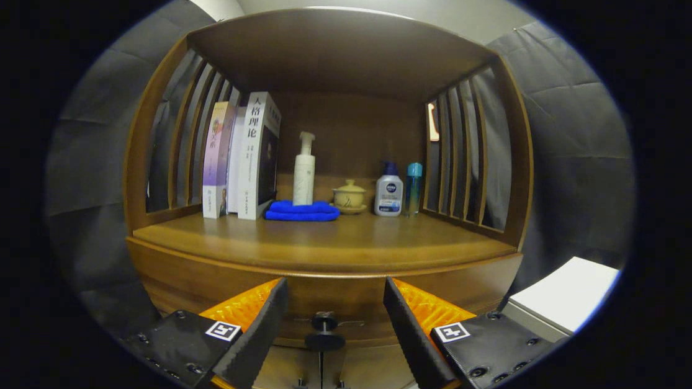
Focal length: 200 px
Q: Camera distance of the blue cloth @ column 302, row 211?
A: ~35.0 centimeters.
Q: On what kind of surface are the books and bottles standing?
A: A brown wooden shelf
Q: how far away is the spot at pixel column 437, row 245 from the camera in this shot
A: ~24.5 centimeters.
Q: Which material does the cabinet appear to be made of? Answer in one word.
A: Wood
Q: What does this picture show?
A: A gripper with two jaws faces a brown cabinet shelf holding books, bottles, a small lidded pot and a folded blue cloth.
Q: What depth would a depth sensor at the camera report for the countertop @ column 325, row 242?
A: ~24.2 centimeters.
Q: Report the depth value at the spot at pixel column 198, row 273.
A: ~15.1 centimeters.
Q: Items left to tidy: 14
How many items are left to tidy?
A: 14 items
